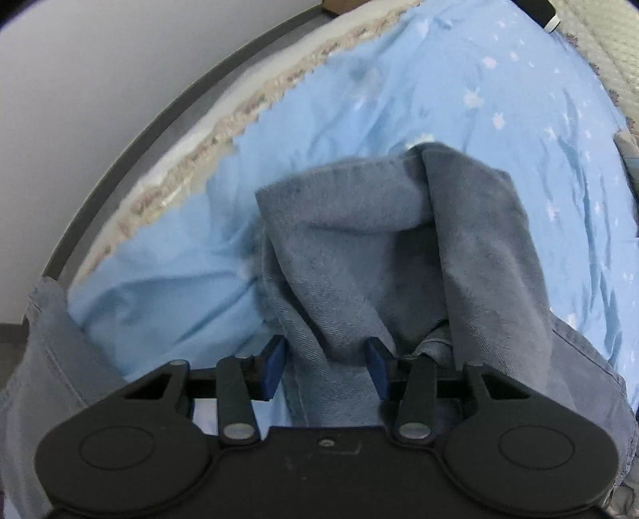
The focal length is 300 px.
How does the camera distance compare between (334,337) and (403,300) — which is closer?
(334,337)

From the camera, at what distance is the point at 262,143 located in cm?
17.5

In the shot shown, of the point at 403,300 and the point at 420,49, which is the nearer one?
the point at 403,300

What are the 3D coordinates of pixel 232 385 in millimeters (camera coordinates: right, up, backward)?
(-28, -33, -79)

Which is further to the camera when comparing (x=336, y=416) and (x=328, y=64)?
(x=328, y=64)

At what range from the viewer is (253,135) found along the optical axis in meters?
0.18

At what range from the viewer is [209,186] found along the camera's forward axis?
16.4 cm

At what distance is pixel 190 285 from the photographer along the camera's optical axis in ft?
0.48

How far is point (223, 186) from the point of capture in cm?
16.4

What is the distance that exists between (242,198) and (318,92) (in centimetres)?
11.2

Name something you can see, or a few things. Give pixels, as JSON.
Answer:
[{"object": "white wall", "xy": [79, 79]}]

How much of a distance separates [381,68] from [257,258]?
19.7 centimetres

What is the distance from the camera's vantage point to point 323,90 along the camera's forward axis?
0.20 meters

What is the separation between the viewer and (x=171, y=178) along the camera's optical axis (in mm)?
166

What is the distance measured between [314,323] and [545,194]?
311mm

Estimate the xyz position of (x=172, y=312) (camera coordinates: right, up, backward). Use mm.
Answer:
(-83, -22, -143)

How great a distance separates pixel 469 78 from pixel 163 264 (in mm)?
356

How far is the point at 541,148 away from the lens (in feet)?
0.93
